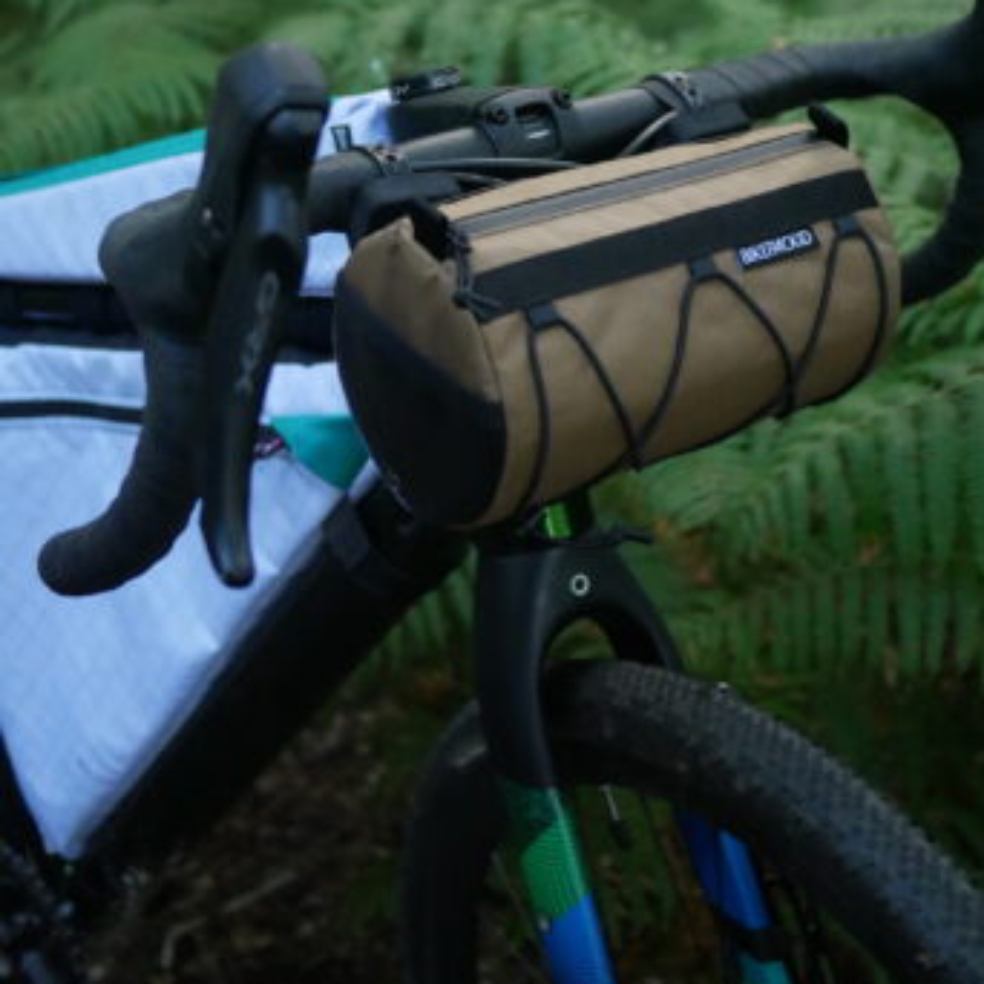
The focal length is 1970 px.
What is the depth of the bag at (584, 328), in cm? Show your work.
Opposite edges: (353, 411), (881, 207)
Real size ~ 25.6 cm
Size in the image = sqrt((881 - 353)**2 + (411 - 207)**2) = 566 px
Depth = focal length * real size / size in the image = 1970 * 25.6 / 566 = 89.1 cm
